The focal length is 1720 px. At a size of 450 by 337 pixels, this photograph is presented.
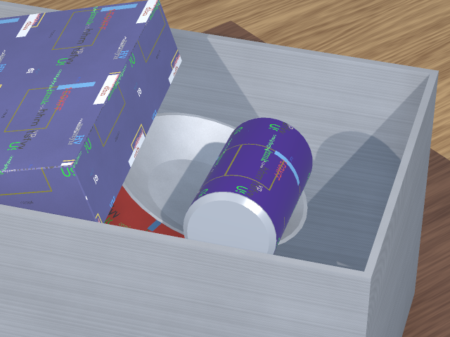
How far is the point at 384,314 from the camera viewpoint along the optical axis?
1.223m

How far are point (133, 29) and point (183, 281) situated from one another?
0.222 metres

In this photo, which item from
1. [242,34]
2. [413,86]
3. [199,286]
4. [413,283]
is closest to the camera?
[199,286]

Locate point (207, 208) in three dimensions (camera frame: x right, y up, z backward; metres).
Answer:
(-0.012, -0.027, -1.166)

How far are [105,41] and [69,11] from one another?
0.069 metres

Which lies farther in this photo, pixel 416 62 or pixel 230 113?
pixel 416 62

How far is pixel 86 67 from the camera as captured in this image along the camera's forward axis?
1.247 meters

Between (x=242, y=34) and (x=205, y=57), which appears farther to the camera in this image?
(x=242, y=34)

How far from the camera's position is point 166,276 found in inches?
45.19

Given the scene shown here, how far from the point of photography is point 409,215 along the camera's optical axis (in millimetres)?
1279

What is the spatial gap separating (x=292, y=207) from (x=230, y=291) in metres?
0.098

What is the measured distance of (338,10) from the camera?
3.420 meters

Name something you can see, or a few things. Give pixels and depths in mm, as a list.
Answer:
- can (252, 187): 1171 mm

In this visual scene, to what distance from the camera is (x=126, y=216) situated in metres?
1.309

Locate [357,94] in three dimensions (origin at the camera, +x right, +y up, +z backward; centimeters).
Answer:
(10.3, 5.7, -133.1)

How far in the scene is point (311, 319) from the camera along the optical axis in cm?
113.5

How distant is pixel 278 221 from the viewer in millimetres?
1173

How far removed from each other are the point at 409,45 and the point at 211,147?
2.029 m
